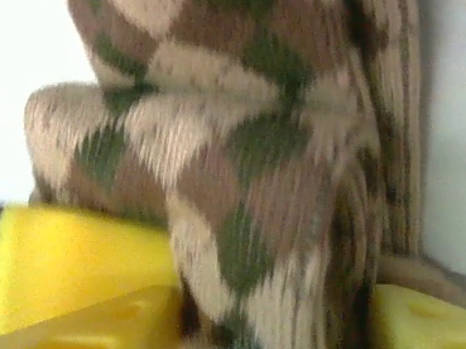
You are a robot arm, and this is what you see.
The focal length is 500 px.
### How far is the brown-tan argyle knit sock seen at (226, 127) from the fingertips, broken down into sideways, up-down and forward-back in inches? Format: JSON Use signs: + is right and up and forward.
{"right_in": -0.3, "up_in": 1.5, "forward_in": 0.0}

